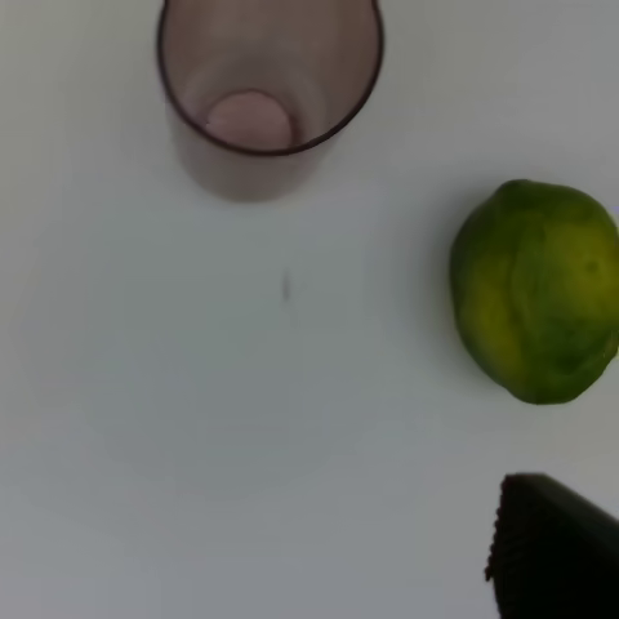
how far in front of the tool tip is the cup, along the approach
9.6 in
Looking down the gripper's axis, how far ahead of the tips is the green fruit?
6.1 in
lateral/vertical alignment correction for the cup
right: 0.9 in and up: 1.2 in
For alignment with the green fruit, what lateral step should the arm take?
right: 4.4 in
